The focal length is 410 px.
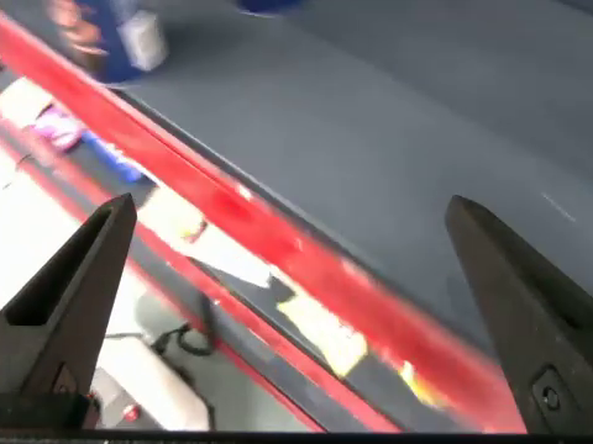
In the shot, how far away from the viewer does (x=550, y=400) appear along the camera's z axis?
85mm

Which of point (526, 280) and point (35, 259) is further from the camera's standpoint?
point (35, 259)

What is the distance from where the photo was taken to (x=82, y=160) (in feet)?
2.38

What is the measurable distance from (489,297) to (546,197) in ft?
0.61

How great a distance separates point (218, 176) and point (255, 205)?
0.103ft

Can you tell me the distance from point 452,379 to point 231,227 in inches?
6.18

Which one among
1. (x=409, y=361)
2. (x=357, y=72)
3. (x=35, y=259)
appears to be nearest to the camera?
(x=409, y=361)

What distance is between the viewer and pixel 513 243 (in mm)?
104

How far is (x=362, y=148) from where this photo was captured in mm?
266

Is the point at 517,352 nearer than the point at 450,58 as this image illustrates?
Yes

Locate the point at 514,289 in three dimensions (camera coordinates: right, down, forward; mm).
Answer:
(48, 15, 95)

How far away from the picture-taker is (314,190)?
0.819 ft

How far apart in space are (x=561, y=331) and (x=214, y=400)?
3.502 ft

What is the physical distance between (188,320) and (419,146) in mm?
925

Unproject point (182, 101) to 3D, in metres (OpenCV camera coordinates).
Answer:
(-0.081, -0.084, 0.277)

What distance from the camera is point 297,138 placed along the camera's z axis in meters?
0.27

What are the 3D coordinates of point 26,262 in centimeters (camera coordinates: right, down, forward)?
(-82.5, 12.3, 115.7)

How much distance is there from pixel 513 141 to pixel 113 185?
639 mm

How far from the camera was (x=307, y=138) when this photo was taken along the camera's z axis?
0.27 metres

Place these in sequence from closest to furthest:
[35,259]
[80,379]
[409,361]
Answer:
[80,379] < [409,361] < [35,259]

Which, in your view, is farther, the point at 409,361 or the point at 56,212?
the point at 56,212

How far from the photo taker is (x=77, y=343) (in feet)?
0.27

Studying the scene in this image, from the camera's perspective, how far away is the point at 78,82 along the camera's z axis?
0.29 meters
